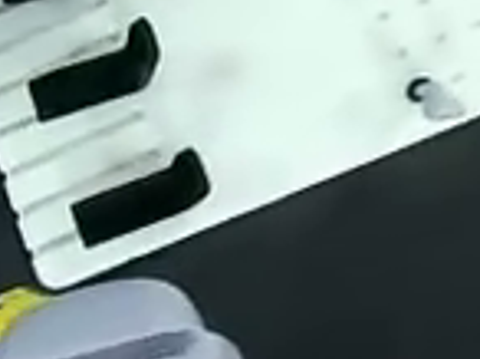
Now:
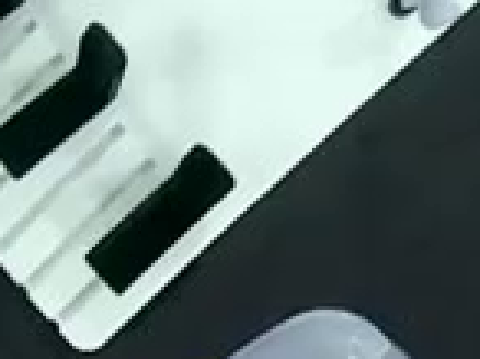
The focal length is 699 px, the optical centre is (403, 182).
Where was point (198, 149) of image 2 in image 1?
[189, 153]
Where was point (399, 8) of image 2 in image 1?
[413, 93]
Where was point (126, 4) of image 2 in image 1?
[182, 12]
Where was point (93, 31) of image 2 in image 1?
[140, 24]
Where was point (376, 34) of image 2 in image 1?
[386, 110]
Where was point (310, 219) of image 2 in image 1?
[273, 251]
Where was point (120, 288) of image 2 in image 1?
[90, 244]
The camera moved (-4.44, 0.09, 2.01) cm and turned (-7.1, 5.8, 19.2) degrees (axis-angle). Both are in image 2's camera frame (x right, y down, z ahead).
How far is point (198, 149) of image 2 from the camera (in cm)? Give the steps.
In image 1: (189, 153)
Lens distortion: too large to triangulate
Estimated depth ≈ 23.7 cm
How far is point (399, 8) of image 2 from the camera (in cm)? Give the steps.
In image 1: (413, 93)
Lens distortion: small
Corrected for the turn = (413, 93) rotated by (7.1, -5.8, -19.2) degrees = (297, 18)
Disparity in x = 297 - 399 = -102 px
Pixels from centre = 297 - 403 = -106 px
Depth = (focal length × move right - pixels from centre × move ahead) / disparity = (699 × (-4.44) - (-106) × 2.01) / (-102) = (-3103.56 - (-213.06)) / (-102) = -2890.5 / (-102) = 28.3 cm
